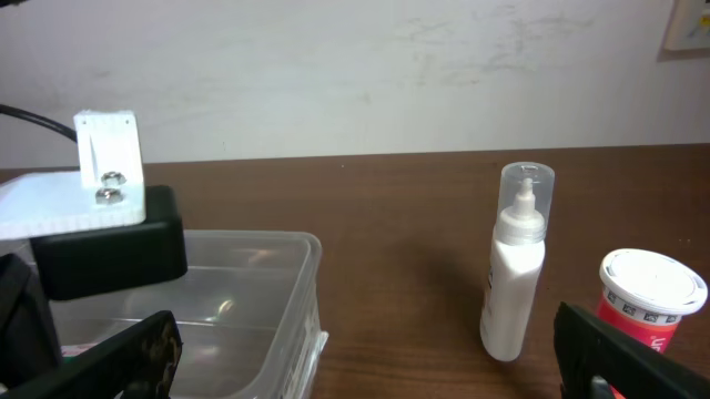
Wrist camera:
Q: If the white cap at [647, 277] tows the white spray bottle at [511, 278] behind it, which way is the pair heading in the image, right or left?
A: Right
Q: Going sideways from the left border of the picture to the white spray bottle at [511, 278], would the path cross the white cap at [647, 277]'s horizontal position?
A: No
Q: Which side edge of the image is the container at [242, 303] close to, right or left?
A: Left
